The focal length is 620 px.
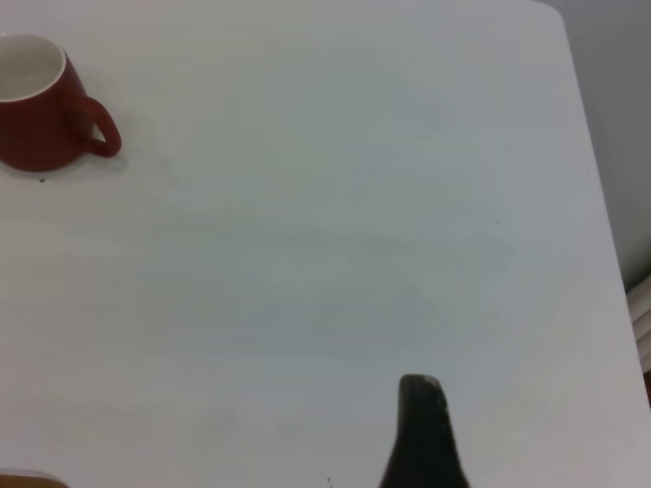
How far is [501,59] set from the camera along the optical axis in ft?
2.209

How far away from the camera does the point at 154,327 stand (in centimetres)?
49.1

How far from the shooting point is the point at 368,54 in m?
0.660

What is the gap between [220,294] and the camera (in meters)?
0.510

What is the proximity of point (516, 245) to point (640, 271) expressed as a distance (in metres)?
0.731

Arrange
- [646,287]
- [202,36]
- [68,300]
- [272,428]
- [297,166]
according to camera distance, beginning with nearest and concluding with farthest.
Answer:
[272,428] < [68,300] < [297,166] < [202,36] < [646,287]

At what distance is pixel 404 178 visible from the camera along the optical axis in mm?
584

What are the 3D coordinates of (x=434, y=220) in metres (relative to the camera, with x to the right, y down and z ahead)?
(0.105, -0.027, 0.565)

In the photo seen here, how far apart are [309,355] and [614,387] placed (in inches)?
9.68

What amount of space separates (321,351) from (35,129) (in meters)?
0.289

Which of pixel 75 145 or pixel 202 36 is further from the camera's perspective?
pixel 202 36

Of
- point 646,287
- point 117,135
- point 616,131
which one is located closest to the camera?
point 117,135

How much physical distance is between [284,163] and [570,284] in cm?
27.8

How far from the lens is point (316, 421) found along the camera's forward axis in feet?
1.531

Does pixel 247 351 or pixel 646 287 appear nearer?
pixel 247 351

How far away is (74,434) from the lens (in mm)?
448

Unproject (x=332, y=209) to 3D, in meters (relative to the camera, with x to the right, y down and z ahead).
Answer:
(0.011, -0.036, 0.560)

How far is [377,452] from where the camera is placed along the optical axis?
1.507 feet

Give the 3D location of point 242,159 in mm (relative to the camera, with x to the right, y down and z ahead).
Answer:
(-72, -85, 579)

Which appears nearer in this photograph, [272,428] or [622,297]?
[272,428]

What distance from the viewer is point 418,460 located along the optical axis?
0.308 feet

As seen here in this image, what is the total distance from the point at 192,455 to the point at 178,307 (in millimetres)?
117

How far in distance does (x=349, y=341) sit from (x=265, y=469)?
117 millimetres
